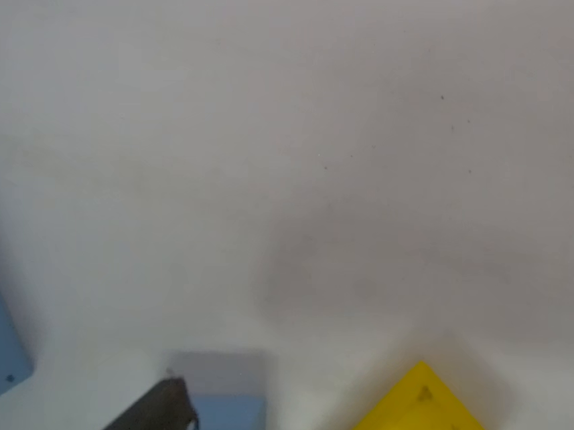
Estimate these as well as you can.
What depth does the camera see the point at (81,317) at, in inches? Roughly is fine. 6
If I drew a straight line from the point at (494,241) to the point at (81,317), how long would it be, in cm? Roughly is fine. 11
